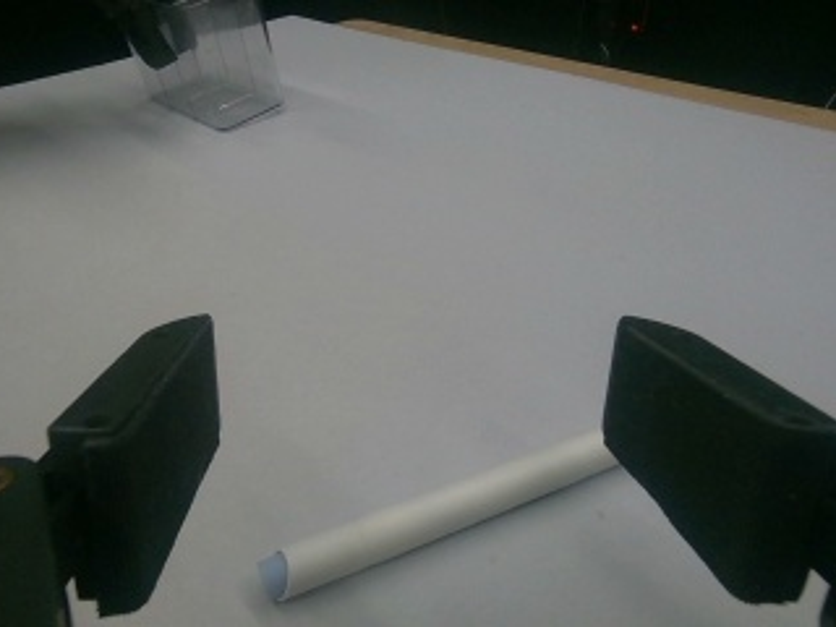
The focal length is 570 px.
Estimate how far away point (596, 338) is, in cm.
22.3
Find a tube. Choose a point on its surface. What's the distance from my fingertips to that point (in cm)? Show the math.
Where the fingertips would meet: pixel (394, 346), depth ≈ 11.2 cm
Tube: pixel (450, 515), depth ≈ 15.8 cm
Forward = object depth - fingertip depth = 15.8 - 11.2 = 4.6 cm
Right of the fingertips ≈ 1.9 cm
Down from the fingertips ≈ 5.0 cm
Total distance = √(forward² + right² + down²) = √(4.6² + 1.9² + 5.0²) = 7.1 cm
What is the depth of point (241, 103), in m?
0.425
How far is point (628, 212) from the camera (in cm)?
29.6
